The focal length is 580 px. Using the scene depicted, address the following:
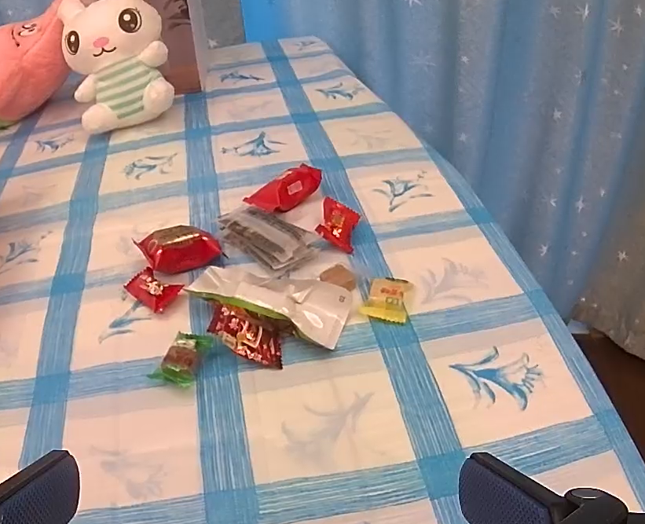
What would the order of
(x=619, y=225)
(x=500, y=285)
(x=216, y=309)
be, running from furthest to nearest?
(x=619, y=225)
(x=500, y=285)
(x=216, y=309)

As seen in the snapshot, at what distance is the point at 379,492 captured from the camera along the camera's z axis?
0.992 feet

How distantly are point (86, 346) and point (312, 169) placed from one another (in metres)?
0.248

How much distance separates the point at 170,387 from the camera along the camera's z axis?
1.195ft

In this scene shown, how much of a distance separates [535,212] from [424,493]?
0.925 m

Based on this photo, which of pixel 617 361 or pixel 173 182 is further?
pixel 617 361

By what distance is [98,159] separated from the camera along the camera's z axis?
0.606 meters

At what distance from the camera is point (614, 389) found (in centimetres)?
127.9

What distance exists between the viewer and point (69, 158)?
0.614 metres

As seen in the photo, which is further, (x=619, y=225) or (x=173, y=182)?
(x=619, y=225)

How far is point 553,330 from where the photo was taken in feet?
1.277

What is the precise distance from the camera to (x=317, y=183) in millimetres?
510

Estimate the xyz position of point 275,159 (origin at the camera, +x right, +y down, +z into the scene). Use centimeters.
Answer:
(-4.6, -10.2, 57.9)

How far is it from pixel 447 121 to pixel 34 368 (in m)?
0.790

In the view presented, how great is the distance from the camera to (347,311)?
0.405m

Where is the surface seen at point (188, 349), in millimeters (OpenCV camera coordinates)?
(-87, 56, 373)

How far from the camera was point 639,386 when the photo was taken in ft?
4.189

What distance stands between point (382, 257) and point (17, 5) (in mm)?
826

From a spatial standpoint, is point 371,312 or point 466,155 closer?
point 371,312

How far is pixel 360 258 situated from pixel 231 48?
0.558 meters

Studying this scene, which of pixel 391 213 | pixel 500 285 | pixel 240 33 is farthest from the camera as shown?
pixel 240 33

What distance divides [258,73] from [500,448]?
0.617m

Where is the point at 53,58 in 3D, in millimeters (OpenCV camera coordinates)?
(-344, -276, 685)
